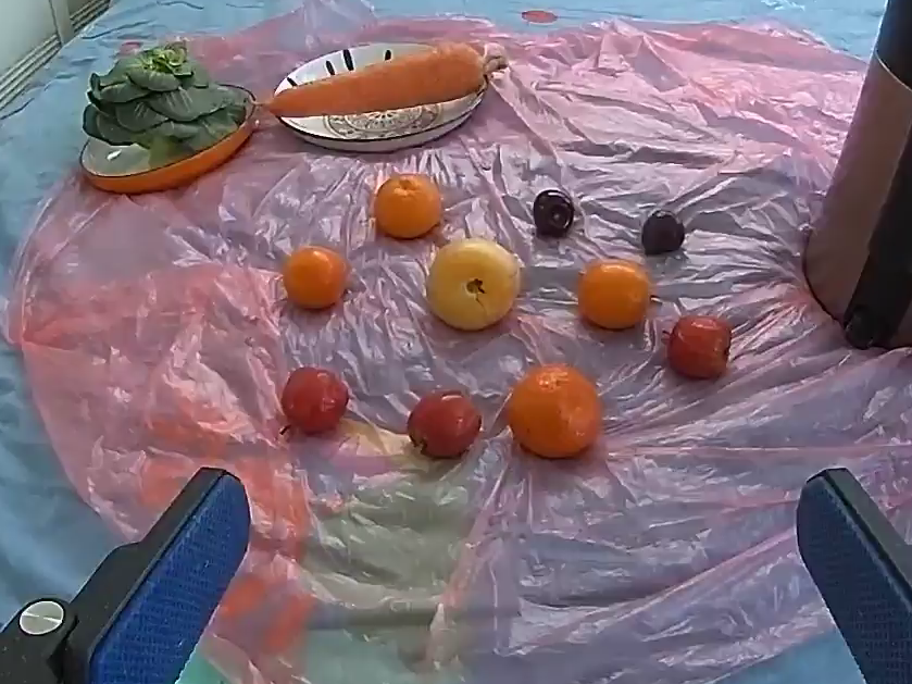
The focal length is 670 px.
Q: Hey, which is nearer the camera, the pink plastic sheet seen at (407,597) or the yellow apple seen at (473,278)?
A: pink plastic sheet
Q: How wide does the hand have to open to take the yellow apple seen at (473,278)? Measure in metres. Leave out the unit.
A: 0.050
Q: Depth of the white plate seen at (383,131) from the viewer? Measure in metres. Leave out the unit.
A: 0.534
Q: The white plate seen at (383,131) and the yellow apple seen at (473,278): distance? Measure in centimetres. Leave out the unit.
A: 22.6
